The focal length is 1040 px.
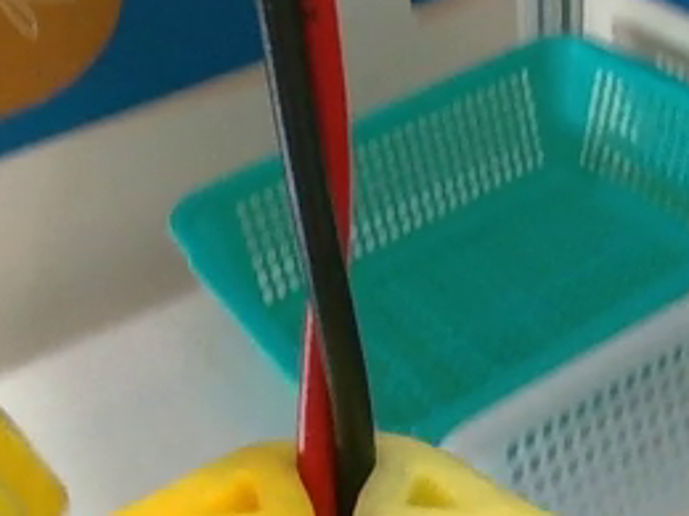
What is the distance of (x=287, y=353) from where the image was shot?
1.824 ft

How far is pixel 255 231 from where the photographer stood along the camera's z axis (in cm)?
69.7

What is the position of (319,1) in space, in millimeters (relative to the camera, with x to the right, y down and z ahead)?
(-2, -20, 78)

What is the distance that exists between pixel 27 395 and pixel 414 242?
28.7 cm

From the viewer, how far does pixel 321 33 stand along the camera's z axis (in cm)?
7.9

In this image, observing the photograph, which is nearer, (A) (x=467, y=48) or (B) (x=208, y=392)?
(B) (x=208, y=392)

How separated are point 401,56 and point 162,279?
255mm

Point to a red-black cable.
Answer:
(298, 25)

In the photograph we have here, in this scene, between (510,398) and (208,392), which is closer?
(510,398)

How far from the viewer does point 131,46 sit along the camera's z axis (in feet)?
2.283

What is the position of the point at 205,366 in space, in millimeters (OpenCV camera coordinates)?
(-93, 71, 703)

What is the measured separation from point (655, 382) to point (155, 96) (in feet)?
1.272

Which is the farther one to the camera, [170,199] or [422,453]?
[170,199]

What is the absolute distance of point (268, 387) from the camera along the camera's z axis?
68.4 centimetres

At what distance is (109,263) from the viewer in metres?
0.780

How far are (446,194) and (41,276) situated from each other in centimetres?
30.1

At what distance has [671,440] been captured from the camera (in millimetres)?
559

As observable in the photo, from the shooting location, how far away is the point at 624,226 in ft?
2.460
